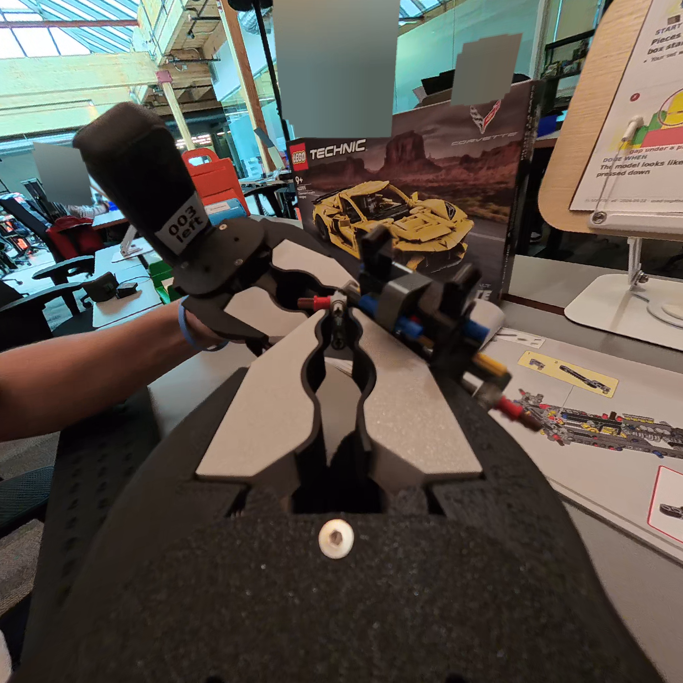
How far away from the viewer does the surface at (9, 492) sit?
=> 34.1 cm.
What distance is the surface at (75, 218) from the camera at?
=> 248.4 cm.
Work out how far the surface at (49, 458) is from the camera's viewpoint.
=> 130.4 cm.
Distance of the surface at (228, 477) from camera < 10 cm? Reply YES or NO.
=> YES.
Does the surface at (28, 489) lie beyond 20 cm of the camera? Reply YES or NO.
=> YES.
